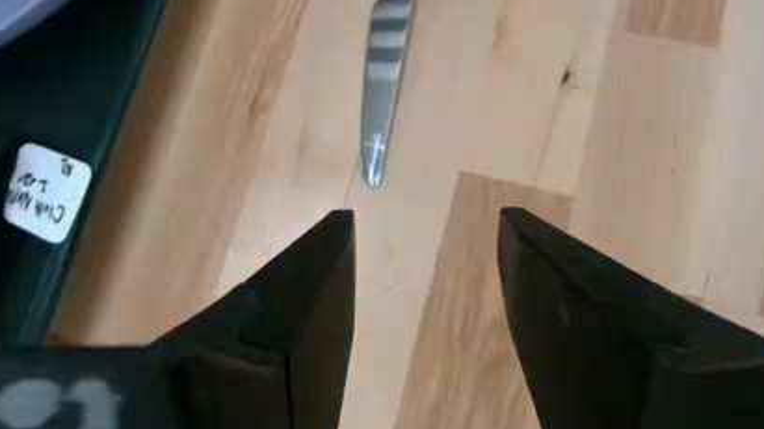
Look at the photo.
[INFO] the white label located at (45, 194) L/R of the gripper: left
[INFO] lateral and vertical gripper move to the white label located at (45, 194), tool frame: left: 16.0 centimetres, down: 6.2 centimetres
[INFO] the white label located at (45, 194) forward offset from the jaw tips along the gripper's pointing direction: 14.6 centimetres
